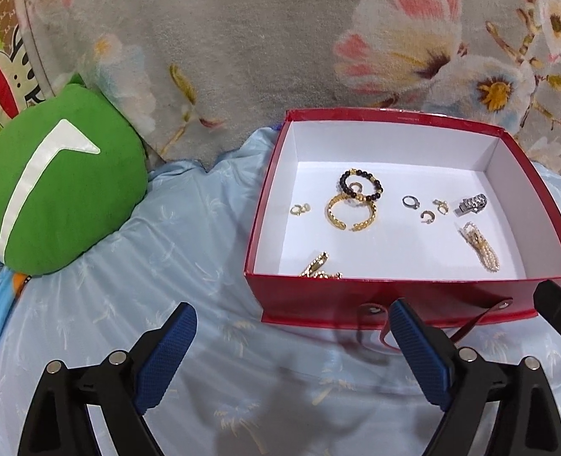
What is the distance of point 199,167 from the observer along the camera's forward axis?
437 mm

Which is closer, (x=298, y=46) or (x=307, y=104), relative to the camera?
(x=298, y=46)

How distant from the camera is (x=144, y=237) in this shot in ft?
1.07

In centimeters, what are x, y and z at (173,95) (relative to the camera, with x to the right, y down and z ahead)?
(-16.5, -20.2, 33.6)

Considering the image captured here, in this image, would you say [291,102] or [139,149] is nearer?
[291,102]

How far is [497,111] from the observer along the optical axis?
280 millimetres

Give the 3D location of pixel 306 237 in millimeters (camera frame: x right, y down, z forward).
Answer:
(30, 11, 300)

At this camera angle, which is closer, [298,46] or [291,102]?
[298,46]

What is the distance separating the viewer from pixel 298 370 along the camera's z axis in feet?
0.64

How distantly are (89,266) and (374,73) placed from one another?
49.4cm

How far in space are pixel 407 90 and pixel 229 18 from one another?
264 mm

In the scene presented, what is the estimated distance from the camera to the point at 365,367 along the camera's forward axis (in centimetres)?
18.9

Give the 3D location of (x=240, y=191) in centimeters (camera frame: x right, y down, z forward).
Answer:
(-5.5, -5.0, 35.3)

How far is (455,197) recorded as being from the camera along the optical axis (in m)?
0.30

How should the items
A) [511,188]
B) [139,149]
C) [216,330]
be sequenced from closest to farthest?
[216,330]
[511,188]
[139,149]

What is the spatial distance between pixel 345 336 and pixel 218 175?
280 mm

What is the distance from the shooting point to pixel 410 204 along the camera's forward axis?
30.4 cm

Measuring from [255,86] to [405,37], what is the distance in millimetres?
221

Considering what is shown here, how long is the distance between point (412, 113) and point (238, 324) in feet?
1.08

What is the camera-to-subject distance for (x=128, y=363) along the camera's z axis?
6.6 centimetres

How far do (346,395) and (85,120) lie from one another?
502 mm

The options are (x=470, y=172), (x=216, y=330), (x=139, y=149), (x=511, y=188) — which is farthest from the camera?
(x=139, y=149)

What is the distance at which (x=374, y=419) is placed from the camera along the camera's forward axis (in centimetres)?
15.7
